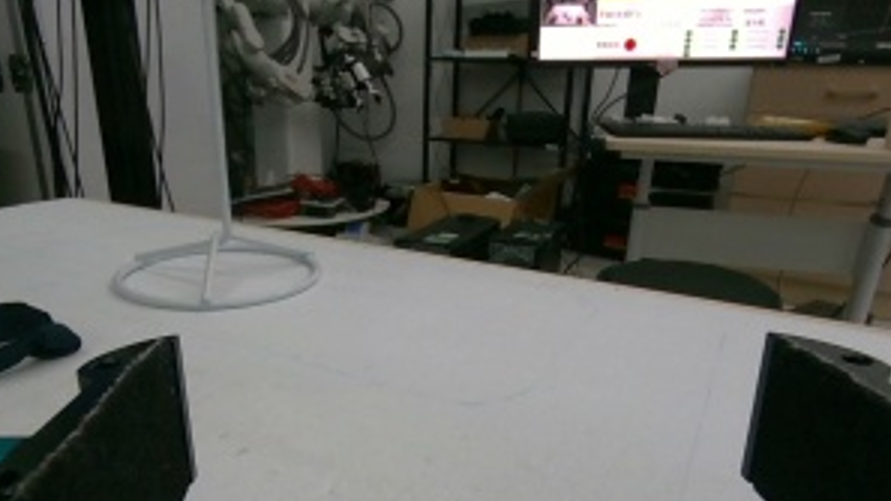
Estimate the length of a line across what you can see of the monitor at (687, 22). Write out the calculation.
Physical size ≈ 58.4 cm
Opposite edges: (535, 22), (790, 22)
Apparent size = 790 − 535 = 255 px
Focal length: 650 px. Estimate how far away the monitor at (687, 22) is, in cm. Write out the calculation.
Depth = focal length × physical size / apparent size = 650 × 58.4 / 255 = 148.9 cm
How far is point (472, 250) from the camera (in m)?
1.80
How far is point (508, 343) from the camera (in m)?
0.35
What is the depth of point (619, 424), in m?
0.27
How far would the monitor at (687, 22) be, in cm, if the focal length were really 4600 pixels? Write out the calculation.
Depth = focal length × physical size / apparent size = 4600 × 58.4 / 255 = 1053.5 cm
